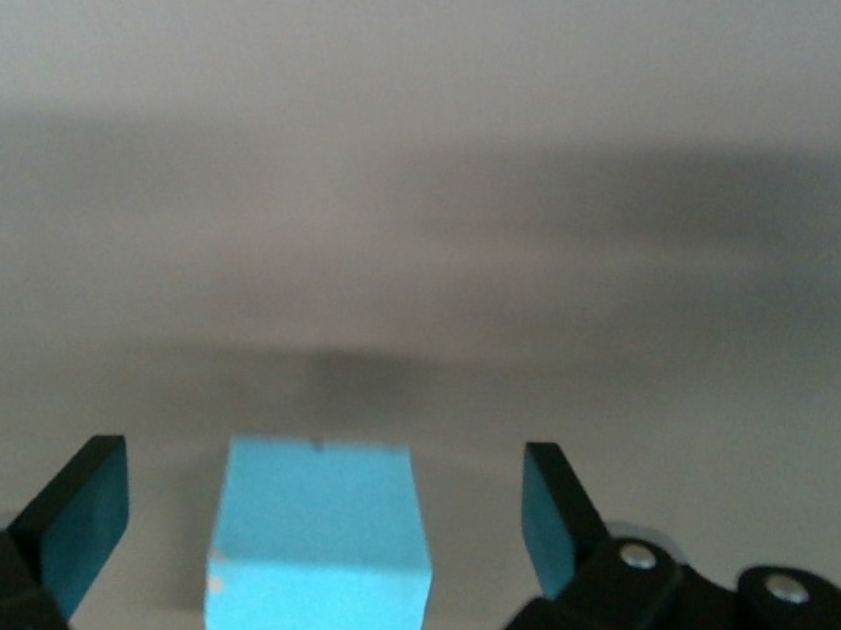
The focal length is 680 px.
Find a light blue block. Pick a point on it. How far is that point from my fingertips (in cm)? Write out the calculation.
Where the fingertips would meet: pixel (326, 475), depth ≈ 16.4 cm
Light blue block: pixel (322, 535), depth ≈ 14.9 cm
Ahead = object depth − fingertip depth = 14.9 − 16.4 = -1.5 cm
Right of the fingertips ≈ 0.0 cm
Down from the fingertips ≈ 0.8 cm
Total distance = √(ahead² + right² + down²) = √((-1.5)² + 0.0² + 0.8²) = 1.7 cm
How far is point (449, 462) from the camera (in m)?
0.23
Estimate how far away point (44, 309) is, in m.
0.21
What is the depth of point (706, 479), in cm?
23.8
